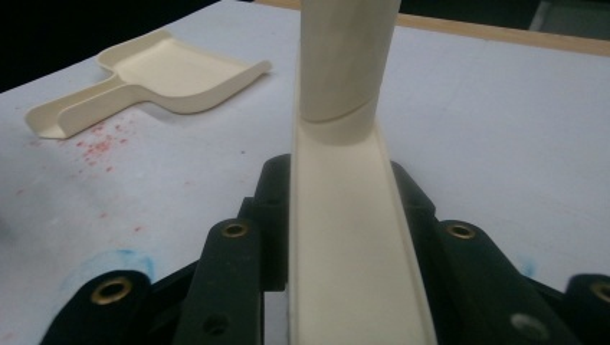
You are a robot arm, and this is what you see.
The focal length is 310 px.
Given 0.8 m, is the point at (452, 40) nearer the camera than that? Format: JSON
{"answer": true}
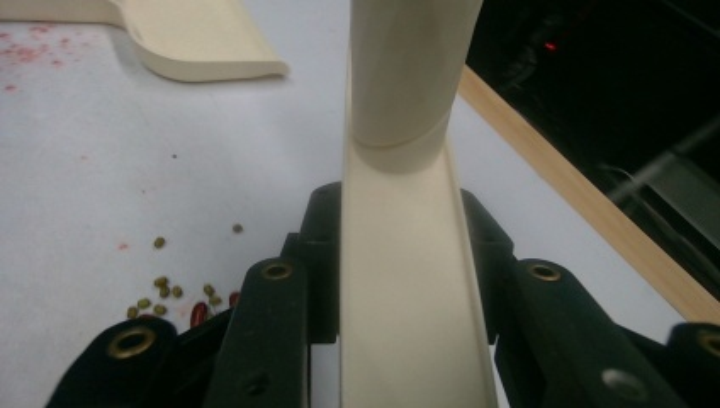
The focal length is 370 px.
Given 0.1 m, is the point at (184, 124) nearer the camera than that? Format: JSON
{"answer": false}
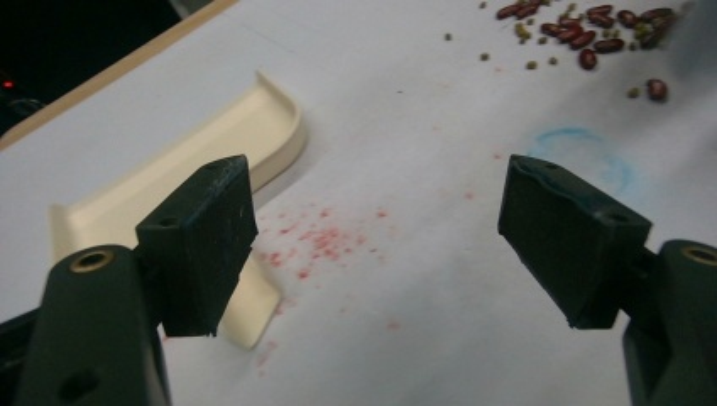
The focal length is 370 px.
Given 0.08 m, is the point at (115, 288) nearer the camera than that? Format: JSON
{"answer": true}
